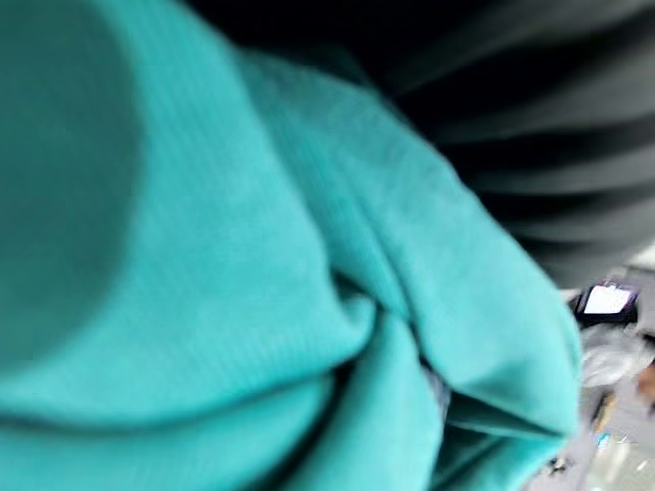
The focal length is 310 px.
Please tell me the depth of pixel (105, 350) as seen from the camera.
~40 mm.

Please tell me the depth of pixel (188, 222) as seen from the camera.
~40 mm.

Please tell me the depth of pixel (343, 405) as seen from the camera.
~51 mm.

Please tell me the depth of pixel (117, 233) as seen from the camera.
~38 mm.

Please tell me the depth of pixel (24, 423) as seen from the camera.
~39 mm.

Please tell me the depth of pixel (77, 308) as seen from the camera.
~39 mm.

